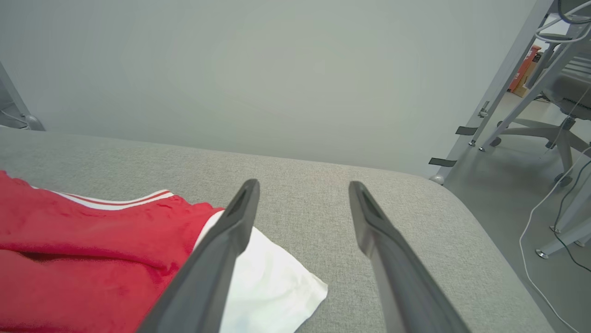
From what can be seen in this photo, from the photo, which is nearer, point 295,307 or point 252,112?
point 295,307

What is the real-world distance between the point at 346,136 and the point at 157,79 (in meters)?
0.465

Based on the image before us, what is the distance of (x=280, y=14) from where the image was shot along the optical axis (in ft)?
1.365

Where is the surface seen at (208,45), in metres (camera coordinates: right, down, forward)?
(-0.178, -0.247, 0.462)

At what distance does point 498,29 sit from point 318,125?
1.243 ft

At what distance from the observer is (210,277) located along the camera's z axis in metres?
0.065

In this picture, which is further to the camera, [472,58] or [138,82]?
[138,82]

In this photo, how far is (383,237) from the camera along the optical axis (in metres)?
0.075

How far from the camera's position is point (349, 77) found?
472mm

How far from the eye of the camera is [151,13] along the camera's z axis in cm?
43.6

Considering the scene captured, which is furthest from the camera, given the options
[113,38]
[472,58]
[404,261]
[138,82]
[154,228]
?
[138,82]

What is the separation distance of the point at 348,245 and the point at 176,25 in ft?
1.682

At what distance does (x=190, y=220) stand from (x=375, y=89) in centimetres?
43.5

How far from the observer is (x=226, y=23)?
17.07 inches

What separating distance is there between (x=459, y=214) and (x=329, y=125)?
1.037ft

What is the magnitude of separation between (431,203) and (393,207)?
0.237 feet

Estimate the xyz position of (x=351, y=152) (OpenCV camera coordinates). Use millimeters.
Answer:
(145, -32, 581)

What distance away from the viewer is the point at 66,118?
2.025 ft

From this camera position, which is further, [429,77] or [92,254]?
[429,77]

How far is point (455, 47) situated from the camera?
0.419m

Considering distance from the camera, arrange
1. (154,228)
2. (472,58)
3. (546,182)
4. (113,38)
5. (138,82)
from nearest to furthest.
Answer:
(154,228)
(472,58)
(113,38)
(138,82)
(546,182)

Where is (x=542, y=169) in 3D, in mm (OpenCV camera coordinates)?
(1508, 28, 1311)

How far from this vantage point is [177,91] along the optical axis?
0.531 meters
